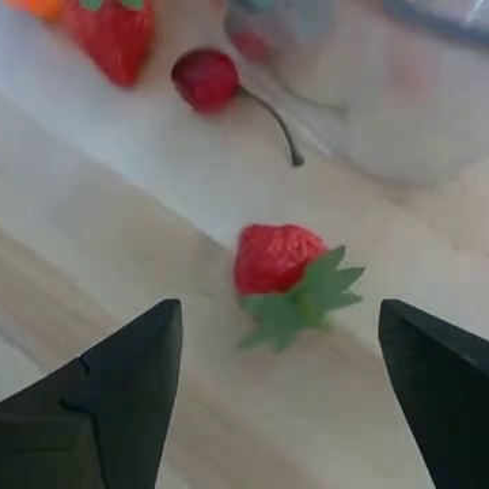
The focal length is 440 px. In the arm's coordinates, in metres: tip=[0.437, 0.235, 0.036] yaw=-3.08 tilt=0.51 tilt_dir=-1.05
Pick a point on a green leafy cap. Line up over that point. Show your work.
Green leafy cap: pixel (315, 292)
Spot straight below the gripper: (307, 311)
Error right in the image ≈ 0.002 m
Error up in the image ≈ 0.006 m
Image right, in the arm's axes = (cos(yaw), sin(yaw)) = (cos(-3.08), sin(-3.08)) = (-0.998, -0.062)
Image up, in the arm's axes = (-sin(yaw), cos(yaw)) = (0.062, -0.998)
Move = error right × image right + error up × image up = 0.002 × (-0.998, -0.062) + 0.006 × (0.062, -0.998) = (-0.002, -0.006) m
New position = tip + move = (0.437, 0.235) + (-0.002, -0.006) = (0.435, 0.229) m
Length of the move = √((-0.002)² + (-0.006)²) = 0.006 m
Lined up to begin with (within 0.02 m)? 0.006 < 0.02, so yes
